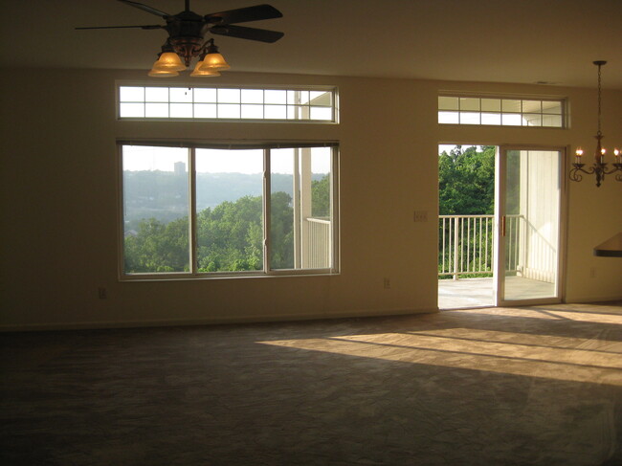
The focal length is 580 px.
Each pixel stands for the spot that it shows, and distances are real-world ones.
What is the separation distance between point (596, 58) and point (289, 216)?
3.36 metres

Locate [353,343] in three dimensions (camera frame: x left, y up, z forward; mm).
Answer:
(-385, -1004, 5234)

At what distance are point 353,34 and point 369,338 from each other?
8.88 feet

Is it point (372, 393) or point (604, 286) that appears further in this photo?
point (604, 286)

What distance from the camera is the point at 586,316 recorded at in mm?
6355

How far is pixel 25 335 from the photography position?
5547 mm

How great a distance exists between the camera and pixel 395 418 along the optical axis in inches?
137

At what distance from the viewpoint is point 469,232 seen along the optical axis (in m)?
8.52

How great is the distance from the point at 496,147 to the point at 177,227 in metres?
3.84

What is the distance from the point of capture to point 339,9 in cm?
390

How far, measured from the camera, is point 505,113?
6855 mm

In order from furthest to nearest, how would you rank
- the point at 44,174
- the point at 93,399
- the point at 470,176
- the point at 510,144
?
the point at 470,176, the point at 510,144, the point at 44,174, the point at 93,399

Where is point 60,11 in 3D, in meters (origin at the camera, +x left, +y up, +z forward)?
(1.69, 1.50, 3.90)

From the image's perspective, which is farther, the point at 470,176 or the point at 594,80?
the point at 470,176

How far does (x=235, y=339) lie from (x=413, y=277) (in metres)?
2.22

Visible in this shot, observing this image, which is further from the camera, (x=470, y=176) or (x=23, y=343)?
(x=470, y=176)

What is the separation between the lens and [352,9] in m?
3.90

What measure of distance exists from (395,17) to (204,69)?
1.54m

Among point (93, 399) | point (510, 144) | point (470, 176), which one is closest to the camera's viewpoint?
point (93, 399)

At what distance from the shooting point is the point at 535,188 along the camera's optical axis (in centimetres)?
696

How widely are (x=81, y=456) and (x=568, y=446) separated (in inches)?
101

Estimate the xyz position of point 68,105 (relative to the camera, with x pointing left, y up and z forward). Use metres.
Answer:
(2.39, 1.25, 5.69)

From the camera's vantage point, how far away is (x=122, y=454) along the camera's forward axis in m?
3.00
